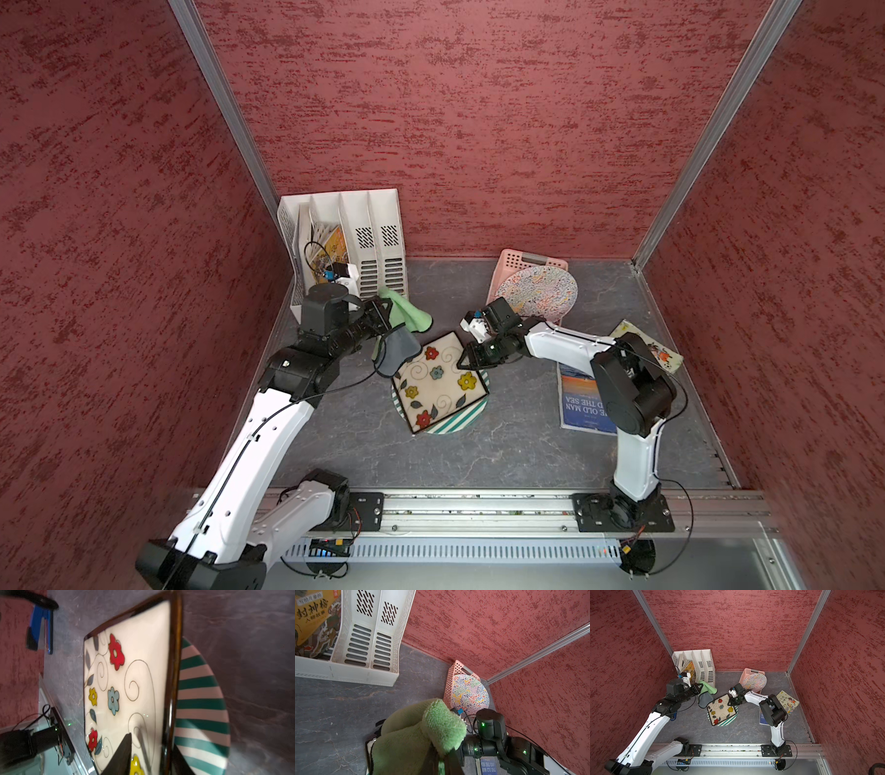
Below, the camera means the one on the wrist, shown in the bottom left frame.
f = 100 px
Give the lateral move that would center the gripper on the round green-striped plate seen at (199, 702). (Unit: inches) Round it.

right by 2 inches

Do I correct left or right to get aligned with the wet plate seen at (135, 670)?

left

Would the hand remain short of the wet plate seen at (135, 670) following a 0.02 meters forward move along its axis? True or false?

true

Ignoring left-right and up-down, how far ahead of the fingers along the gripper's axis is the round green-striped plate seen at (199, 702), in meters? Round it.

0.02 meters

